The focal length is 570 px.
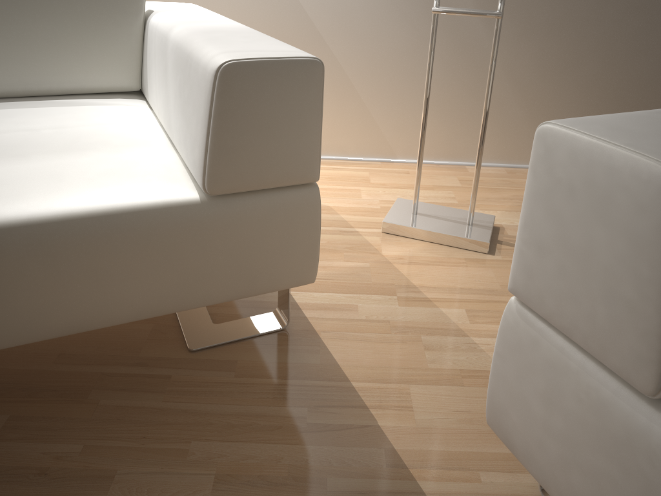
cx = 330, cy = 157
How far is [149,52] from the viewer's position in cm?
123

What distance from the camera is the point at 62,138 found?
0.97 metres

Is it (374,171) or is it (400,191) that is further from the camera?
(374,171)

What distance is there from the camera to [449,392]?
1.00 m

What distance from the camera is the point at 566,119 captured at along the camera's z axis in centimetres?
55

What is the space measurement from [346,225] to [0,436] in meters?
0.95

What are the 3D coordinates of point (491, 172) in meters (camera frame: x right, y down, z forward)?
(0.59, 0.06, 2.06)

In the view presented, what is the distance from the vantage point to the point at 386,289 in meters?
1.30

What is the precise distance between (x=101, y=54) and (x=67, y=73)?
8cm

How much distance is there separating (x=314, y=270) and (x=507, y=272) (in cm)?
65

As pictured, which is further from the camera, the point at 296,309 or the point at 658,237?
the point at 296,309

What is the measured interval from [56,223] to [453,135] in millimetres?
1573

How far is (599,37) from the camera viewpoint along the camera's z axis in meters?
1.96

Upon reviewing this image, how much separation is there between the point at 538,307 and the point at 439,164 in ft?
5.08

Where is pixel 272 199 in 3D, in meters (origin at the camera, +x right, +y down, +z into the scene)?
(-0.09, 0.06, 0.87)

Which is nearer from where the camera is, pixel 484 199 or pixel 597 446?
pixel 597 446

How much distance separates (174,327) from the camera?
1.14 metres

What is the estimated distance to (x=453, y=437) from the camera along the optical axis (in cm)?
91

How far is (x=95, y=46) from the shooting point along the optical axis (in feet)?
4.13

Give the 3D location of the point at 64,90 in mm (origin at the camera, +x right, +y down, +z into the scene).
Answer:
(-590, -149, 1252)

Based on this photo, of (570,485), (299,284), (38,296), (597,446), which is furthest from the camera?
(299,284)

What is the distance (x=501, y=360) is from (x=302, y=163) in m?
0.40

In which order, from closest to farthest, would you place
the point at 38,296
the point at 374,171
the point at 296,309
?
the point at 38,296
the point at 296,309
the point at 374,171
